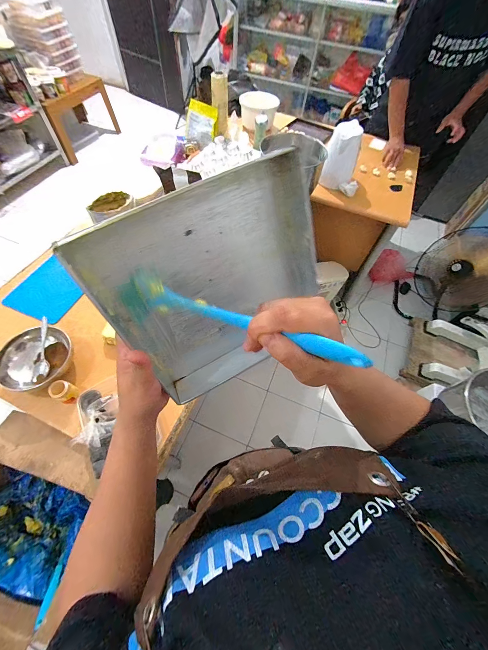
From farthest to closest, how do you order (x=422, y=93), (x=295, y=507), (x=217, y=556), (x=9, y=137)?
(x=9, y=137) > (x=422, y=93) > (x=295, y=507) > (x=217, y=556)

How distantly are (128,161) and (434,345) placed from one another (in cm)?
283.8

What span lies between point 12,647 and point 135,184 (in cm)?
252.1

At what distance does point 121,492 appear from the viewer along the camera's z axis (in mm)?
299

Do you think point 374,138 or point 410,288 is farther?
point 410,288

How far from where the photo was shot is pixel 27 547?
642 millimetres

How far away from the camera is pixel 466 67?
3.423 ft

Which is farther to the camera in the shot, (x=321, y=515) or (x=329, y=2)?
(x=329, y=2)

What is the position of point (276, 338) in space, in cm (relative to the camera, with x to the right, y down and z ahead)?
(2.6, 1.0, 20.8)

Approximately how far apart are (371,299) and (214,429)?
1.266 metres

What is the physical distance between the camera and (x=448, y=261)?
154.1cm

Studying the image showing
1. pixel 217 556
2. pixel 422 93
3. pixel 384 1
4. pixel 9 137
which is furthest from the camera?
pixel 9 137

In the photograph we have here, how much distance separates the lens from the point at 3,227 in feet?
6.103

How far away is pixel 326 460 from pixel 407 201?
127.9cm

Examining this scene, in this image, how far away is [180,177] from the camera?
33.37 inches

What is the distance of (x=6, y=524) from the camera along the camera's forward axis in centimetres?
68.4

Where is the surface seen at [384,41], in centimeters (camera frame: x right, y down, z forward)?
(99.5, -202.1, 182.2)

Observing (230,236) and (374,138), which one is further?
(374,138)

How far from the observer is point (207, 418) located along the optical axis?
131.0cm

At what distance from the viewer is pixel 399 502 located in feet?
0.710

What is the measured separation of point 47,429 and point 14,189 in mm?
2325

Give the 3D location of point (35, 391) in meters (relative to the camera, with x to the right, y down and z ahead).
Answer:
(-0.542, 0.172, 0.667)

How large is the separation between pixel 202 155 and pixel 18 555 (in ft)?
4.674
